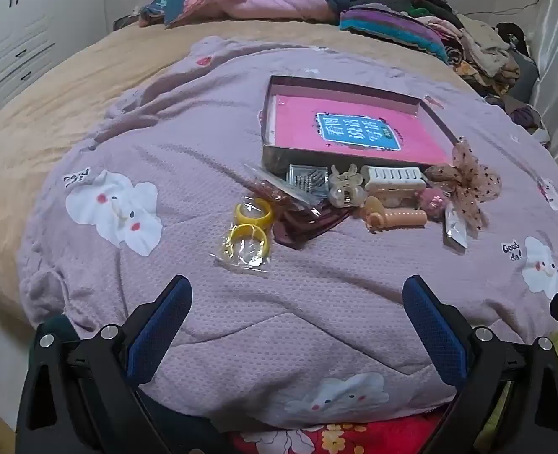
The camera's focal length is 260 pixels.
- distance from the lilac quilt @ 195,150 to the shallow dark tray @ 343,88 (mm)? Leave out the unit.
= 293
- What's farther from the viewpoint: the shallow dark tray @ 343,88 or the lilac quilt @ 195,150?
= shallow dark tray
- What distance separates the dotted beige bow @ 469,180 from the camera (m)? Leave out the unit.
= 0.255
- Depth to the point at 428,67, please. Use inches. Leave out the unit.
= 29.8
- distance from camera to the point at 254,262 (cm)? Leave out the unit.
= 22.7
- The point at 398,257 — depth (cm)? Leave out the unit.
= 23.6
